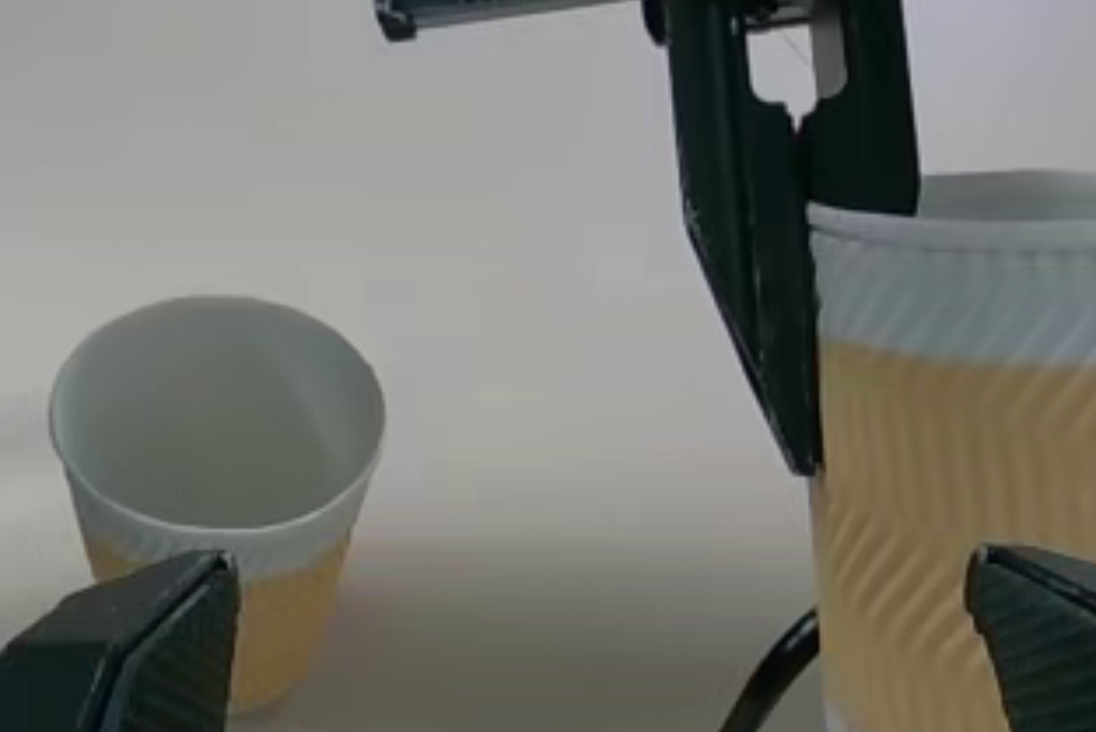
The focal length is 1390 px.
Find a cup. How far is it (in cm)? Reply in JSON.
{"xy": [215, 422], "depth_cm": 33.5}
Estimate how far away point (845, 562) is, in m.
0.207
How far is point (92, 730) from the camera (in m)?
0.074
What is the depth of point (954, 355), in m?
0.180
